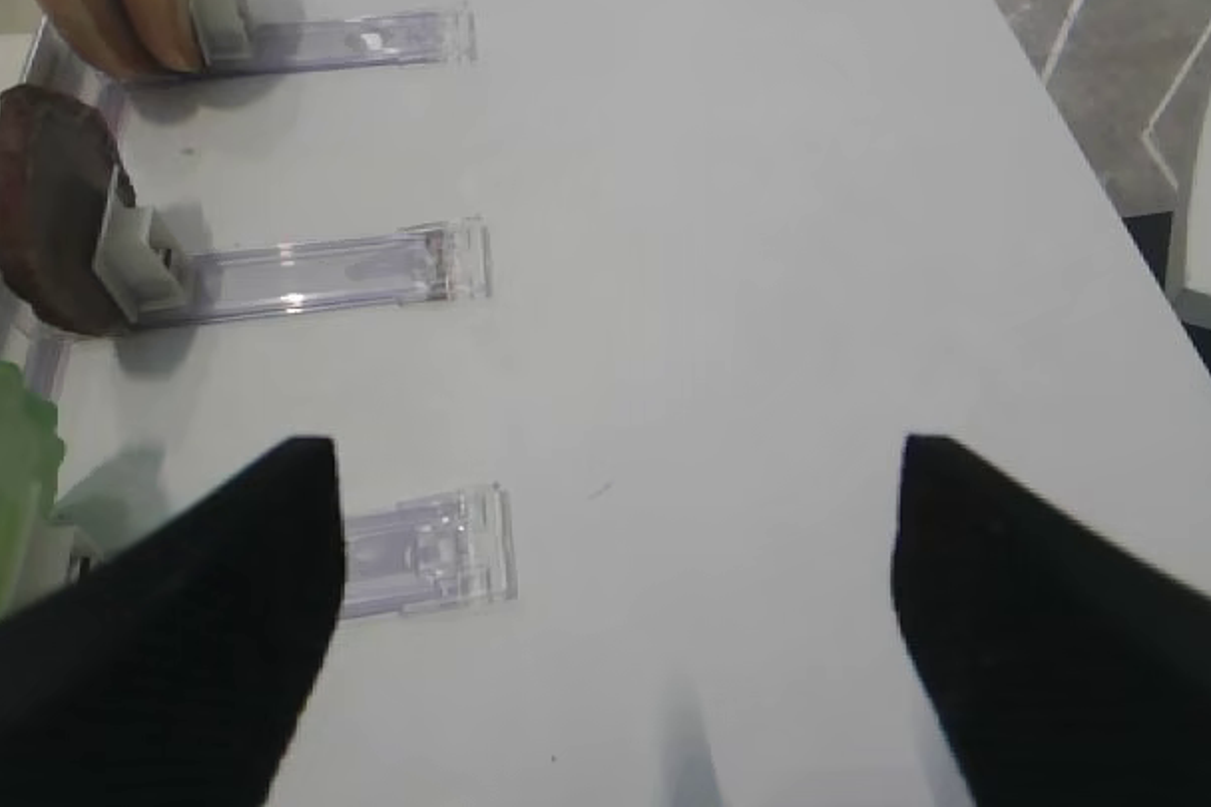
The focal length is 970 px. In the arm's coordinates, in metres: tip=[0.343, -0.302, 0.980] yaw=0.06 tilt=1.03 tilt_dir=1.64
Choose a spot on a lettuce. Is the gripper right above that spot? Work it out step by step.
Lettuce: pixel (8, 469)
Going straight down, the gripper lands: below the picture
Error right in the picture ≈ -0.178 m
Error up in the picture ≈ 0.078 m
Picture right, in the arm's axes = (cos(yaw), sin(yaw)) = (cos(0.06), sin(0.06)) = (0.998, 0.060)
Picture up, in the arm's axes = (-sin(yaw), cos(yaw)) = (-0.060, 0.998)
Move = error right * picture right + error up * picture up = -0.178 * (0.998, 0.060) + 0.078 * (-0.060, 0.998) = (-0.182, 0.067) m
Target = tip + move = (0.343, -0.302) + (-0.182, 0.067) = (0.161, -0.235) m
Distance to move = sqrt((-0.182)^2 + 0.067^2) = 0.194 m
Lined up (within 0.02 m)? 0.194 >= 0.02, so no
